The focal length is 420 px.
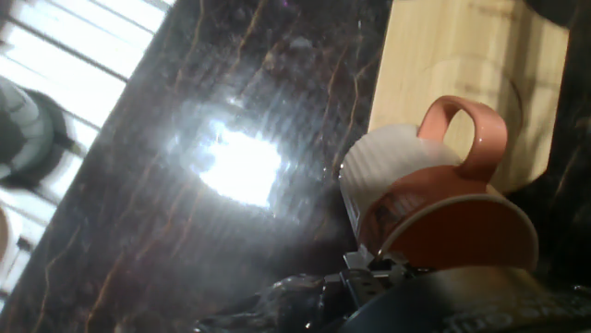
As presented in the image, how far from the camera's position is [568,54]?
1.171 feet

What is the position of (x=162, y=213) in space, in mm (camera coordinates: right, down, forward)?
(-113, 36, 339)

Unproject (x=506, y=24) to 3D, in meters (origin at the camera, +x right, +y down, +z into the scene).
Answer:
(0.169, -0.119, 0.347)

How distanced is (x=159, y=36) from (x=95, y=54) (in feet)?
0.175

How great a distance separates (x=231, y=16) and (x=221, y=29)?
14mm

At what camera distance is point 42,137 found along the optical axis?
0.324 metres

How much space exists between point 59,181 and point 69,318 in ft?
0.359

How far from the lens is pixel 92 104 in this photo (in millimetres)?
340

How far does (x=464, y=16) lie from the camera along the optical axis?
13.62 inches

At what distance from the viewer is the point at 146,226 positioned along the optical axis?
0.338m

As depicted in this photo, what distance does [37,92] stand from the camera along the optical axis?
1.111 feet

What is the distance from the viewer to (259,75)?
345 millimetres

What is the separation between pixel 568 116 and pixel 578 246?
110 millimetres

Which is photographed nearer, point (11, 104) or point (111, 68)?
point (11, 104)

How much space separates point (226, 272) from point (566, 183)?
11.55 inches

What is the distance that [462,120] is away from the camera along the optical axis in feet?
1.132

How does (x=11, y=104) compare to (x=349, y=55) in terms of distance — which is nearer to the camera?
(x=11, y=104)

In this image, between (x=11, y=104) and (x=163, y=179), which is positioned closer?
(x=11, y=104)

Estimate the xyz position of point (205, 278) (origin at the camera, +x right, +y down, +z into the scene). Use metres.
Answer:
(-0.078, 0.089, 0.339)

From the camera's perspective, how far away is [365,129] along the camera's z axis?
0.348 metres

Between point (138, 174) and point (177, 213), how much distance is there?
0.147 feet
